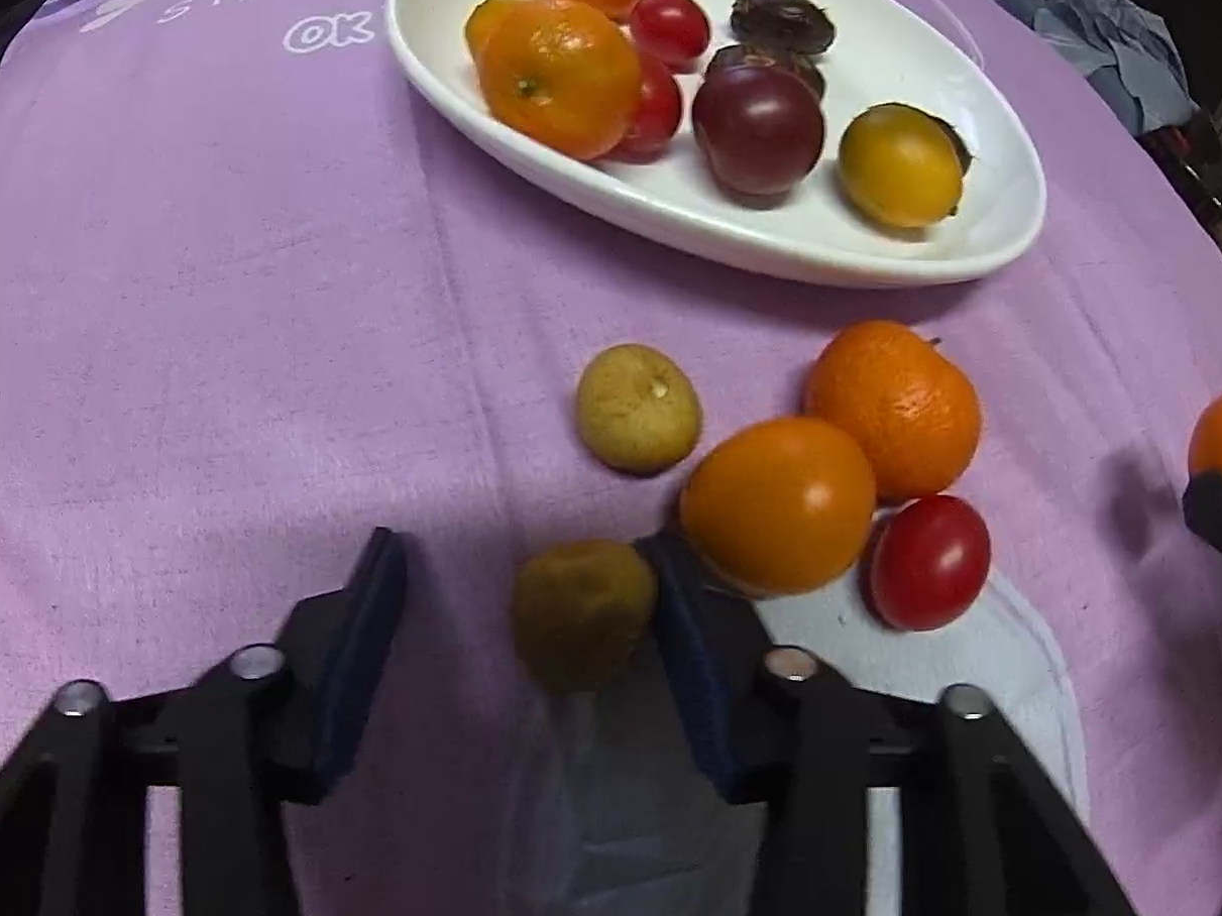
> If the image is revealed gradually from the bottom up, which of the brownish-green round fruit located at x=583, y=601 or the yellow fruit located at x=640, y=415 appears first?
the brownish-green round fruit
> If each half of the frame held a separate inventory, which half's inventory, left or right, would contain the white plate located at x=886, y=54?
right
> Working up from the photo's lower edge, would the brownish-green round fruit located at x=583, y=601 be met sooner than the yellow fruit located at x=640, y=415?
yes
